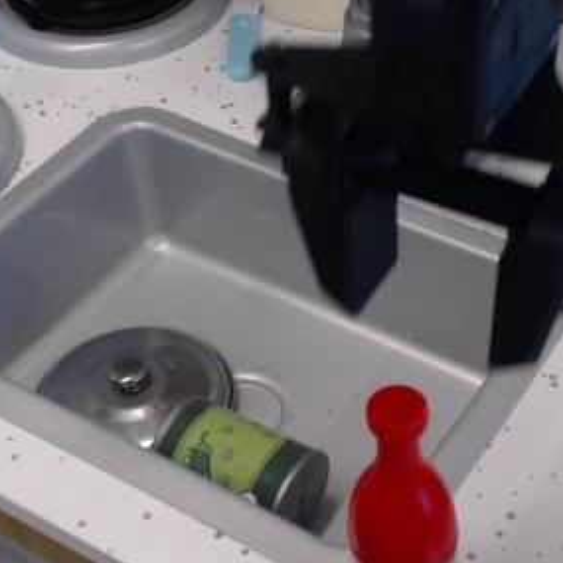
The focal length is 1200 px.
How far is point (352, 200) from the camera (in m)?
0.304
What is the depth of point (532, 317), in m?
0.287
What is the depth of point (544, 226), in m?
0.268
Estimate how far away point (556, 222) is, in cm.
26.8
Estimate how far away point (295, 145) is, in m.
0.291
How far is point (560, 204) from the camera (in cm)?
27.1
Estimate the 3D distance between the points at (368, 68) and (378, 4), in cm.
3.4
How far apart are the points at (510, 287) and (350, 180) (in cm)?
4.8
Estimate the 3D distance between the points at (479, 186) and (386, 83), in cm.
3.4
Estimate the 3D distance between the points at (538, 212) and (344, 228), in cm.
5.7
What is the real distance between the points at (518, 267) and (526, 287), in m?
0.006
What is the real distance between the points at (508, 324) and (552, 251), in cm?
3.0
